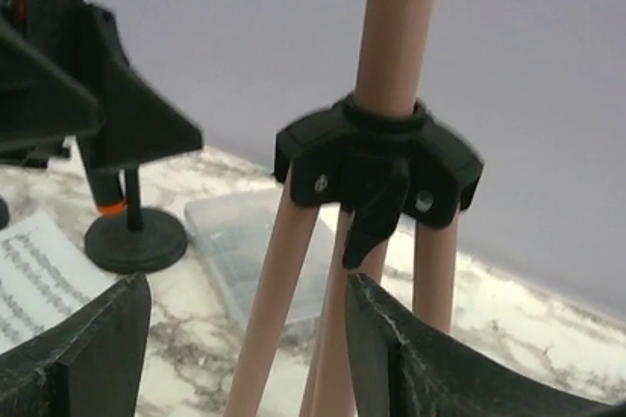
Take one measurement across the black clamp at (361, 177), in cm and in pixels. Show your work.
True size ≈ 5.2 cm
Opposite edges: (300, 205), (455, 135)
Size in pixels = √((455 - 300)² + (205 - 135)²) = 170 px
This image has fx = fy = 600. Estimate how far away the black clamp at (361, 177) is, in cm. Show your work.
Depth = focal length · true size / size in pixels = 600 · 5.2 / 170 = 18.4 cm
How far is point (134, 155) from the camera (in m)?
0.33
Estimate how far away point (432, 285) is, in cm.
19.2
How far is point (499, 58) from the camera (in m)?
0.59
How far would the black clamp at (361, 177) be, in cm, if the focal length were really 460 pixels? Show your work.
Depth = focal length · true size / size in pixels = 460 · 5.2 / 170 = 14.1 cm
